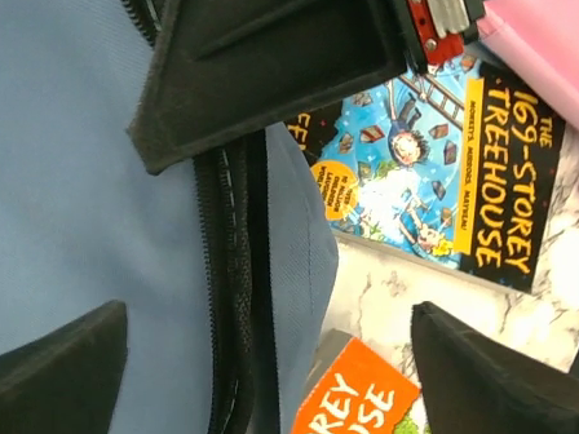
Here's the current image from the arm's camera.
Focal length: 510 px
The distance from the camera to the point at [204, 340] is 9in.
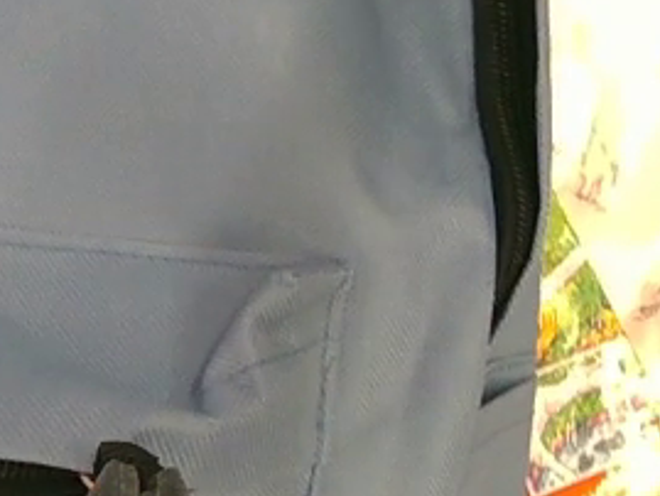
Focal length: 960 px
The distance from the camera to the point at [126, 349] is 8in.
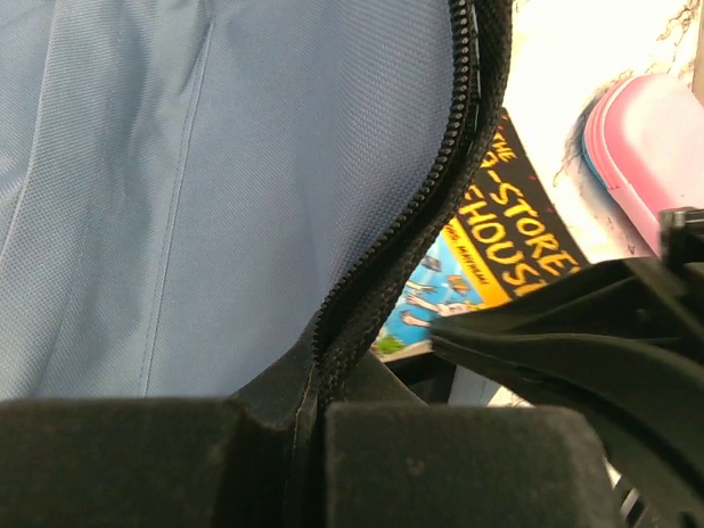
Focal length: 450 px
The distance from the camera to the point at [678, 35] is 15in.
